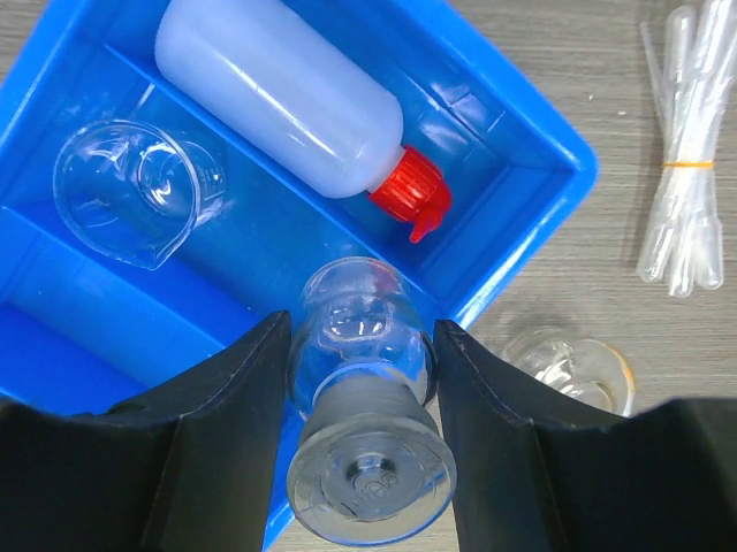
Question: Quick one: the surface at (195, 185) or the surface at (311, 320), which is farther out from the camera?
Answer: surface at (195, 185)

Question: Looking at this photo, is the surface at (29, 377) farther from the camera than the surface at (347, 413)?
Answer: Yes.

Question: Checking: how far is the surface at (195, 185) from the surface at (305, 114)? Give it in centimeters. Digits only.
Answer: 5.7

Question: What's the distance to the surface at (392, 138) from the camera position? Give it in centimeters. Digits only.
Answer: 20.7

